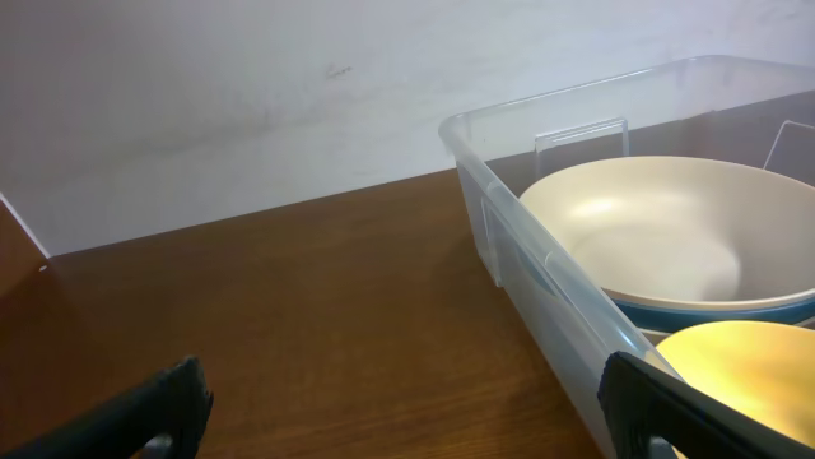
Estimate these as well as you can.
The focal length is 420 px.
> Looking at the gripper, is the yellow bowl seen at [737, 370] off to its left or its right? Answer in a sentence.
To bring the tool in line with the yellow bowl seen at [737, 370], nudge it right.
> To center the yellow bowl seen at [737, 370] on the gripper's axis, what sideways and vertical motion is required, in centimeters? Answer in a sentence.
In gripper coordinates, pointing the fingers straight at the yellow bowl seen at [737, 370] calls for a shift of 17.0 cm right and 8.5 cm down.
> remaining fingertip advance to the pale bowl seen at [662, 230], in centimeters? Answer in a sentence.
The remaining forward travel before the fingers are even with the pale bowl seen at [662, 230] is 24.8 cm.
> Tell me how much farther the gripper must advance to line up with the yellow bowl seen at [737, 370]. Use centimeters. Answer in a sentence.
The fingertips would come level with the yellow bowl seen at [737, 370] after a forward move of 8.8 cm.
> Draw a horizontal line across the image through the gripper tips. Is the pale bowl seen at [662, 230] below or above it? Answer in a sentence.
In the image, the pale bowl seen at [662, 230] is above the gripper tips.
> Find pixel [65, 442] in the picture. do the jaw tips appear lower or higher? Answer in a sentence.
The jaw tips are higher in the picture.
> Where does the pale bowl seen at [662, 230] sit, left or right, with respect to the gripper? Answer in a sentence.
To center on the pale bowl seen at [662, 230], the arm must translate right.
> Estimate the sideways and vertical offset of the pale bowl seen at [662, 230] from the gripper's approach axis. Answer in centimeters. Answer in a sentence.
The alignment correction needed for the pale bowl seen at [662, 230] in the gripper's frame is 21.9 cm right and 8.3 cm down.
